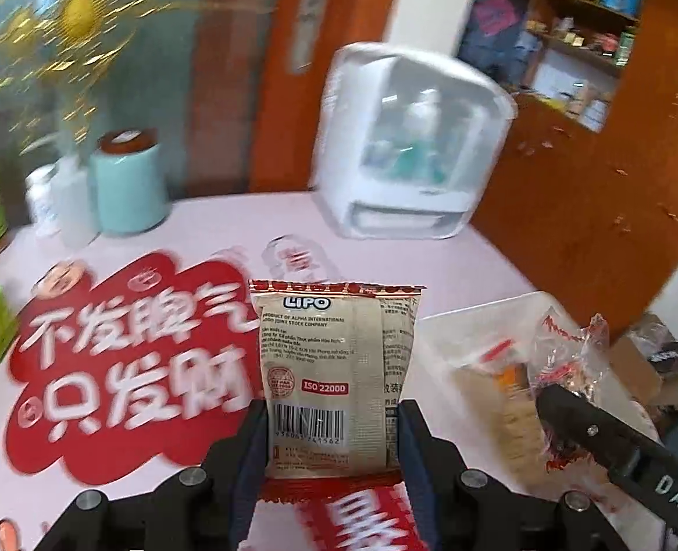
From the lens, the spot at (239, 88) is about 52 centimeters away.
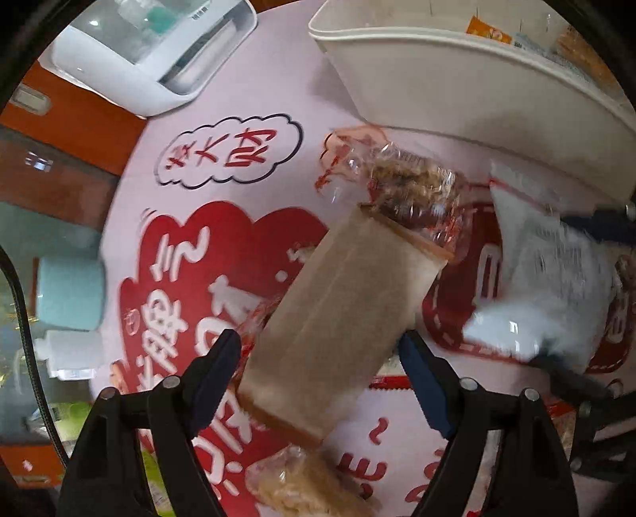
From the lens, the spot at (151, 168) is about 26 centimeters away.
